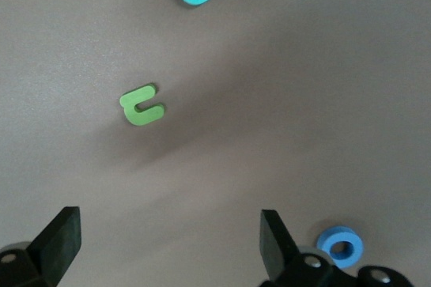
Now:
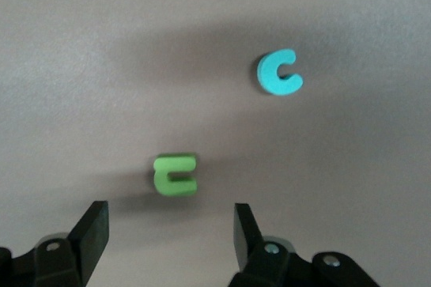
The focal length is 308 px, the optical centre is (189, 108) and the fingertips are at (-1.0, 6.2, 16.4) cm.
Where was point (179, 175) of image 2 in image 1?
[144, 104]
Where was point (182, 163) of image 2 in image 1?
[143, 93]
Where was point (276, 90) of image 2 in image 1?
[197, 0]
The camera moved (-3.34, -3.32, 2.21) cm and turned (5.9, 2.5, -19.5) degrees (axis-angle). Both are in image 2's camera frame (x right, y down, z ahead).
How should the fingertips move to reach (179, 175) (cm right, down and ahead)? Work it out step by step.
Match in image 1: (144, 104)
Lens distortion: small
With the camera's turn undone = (144, 104) rotated by (-5.9, -2.5, 19.5) degrees = (129, 118)
Disparity in y = 118 - 175 = -57 px
Pixels from centre = 118 - 108 = 10 px
Depth = (focal length * move down - pixels from centre * move ahead) / disparity = (308 * (-3.32) - 10 * 2.21) / (-57) = (-1022.56 - 22.1) / (-57) = -1044.66 / (-57) = 18.3 cm
Right of the camera = (x - centre x) * depth / focal length = (179 - 189) * 18.3 / 308 = -0.6 cm
Down from the camera = (y - centre y) * depth / focal length = (175 - 108) * 18.3 / 308 = 4.0 cm
From the fingertips = (right, down, depth) - fingertips = (-0.6, 4.0, 18.3) - (-1.0, 6.2, 16.4) = (0.4, -2.2, 1.9) cm
Would the fingertips close on that exact spot? no
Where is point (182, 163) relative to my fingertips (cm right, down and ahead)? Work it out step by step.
Match in image 1: (143, 93)
Lens distortion: small
With the camera's turn undone = (143, 93) rotated by (-5.9, -2.5, 19.5) degrees = (132, 107)
Disparity in y = 107 - 163 = -56 px
Pixels from centre = 107 - 108 = -1 px
Depth = (focal length * move down - pixels from centre * move ahead) / disparity = (308 * (-3.32) - (-1) * 2.21) / (-56) = (-1022.56 - (-2.21)) / (-56) = -1020.35 / (-56) = 18.2 cm
Right of the camera = (x - centre x) * depth / focal length = (182 - 189) * 18.2 / 308 = -0.4 cm
Down from the camera = (y - centre y) * depth / focal length = (163 - 108) * 18.2 / 308 = 3.2 cm
From the fingertips = (right, down, depth) - fingertips = (-0.4, 3.2, 18.2) - (-1.0, 6.2, 16.4) = (0.6, -3.0, 1.8) cm
Would the fingertips close on that exact spot? no
